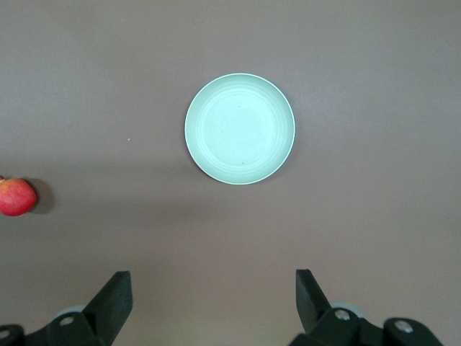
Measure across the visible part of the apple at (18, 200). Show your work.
True size ~ 7.5 cm
Edge pixels: (18, 179), (18, 215)
Size in the image = 215 - 179 = 36 px
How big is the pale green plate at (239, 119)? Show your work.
True size ~ 22.6 cm
Edge pixels: (240, 73), (240, 184)
Size in the image = 184 - 73 = 111 px
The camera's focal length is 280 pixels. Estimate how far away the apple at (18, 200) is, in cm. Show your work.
Distance = focal length * true size / size in the image = 280 * 7.5 / 36 = 58.3 cm
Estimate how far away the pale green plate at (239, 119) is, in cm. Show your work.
Distance = focal length * true size / size in the image = 280 * 22.6 / 111 = 57.0 cm
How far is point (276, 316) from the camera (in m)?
0.660
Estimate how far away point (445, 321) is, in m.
0.658
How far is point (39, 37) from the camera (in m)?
0.568
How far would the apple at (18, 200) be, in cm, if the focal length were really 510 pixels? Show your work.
Distance = focal length * true size / size in the image = 510 * 7.5 / 36 = 106.2 cm
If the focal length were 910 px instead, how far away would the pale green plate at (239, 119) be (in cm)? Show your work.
Distance = focal length * true size / size in the image = 910 * 22.6 / 111 = 185.3 cm
